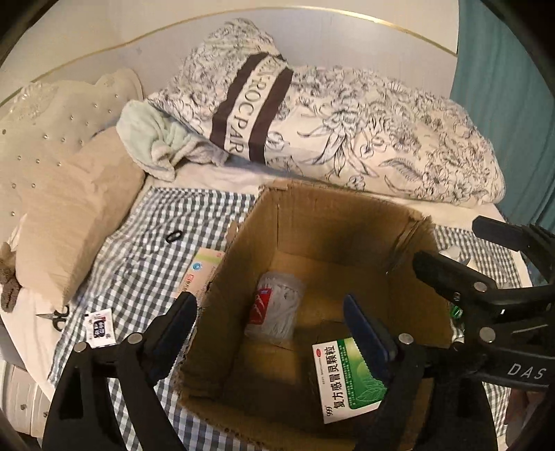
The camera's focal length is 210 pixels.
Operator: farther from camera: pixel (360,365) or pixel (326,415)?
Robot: Pixel (360,365) sits farther back.
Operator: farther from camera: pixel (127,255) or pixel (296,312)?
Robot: Pixel (127,255) sits farther back.
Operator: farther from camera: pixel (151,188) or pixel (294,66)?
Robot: Pixel (294,66) sits farther back.
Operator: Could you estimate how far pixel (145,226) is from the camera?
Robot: It's roughly 16.5 inches from the lens.
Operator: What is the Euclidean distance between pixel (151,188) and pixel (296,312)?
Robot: Around 18.4 inches.
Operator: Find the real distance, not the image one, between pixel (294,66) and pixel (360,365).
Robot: Estimated: 37.1 inches.
